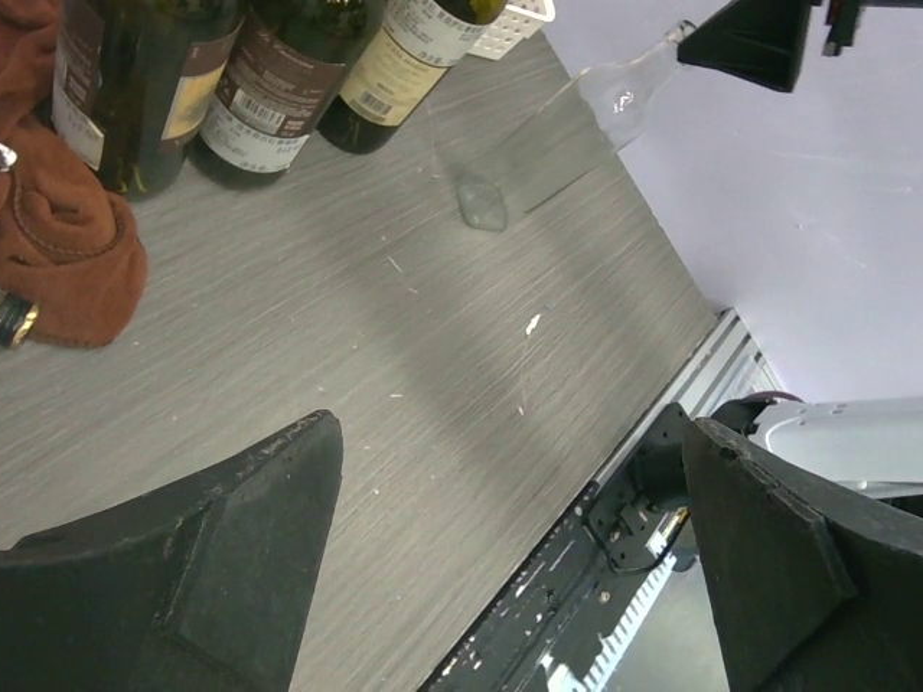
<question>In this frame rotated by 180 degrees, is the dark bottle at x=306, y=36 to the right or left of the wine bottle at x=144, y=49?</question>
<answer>left</answer>
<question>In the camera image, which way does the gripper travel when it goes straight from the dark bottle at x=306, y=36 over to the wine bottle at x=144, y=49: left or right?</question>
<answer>left</answer>
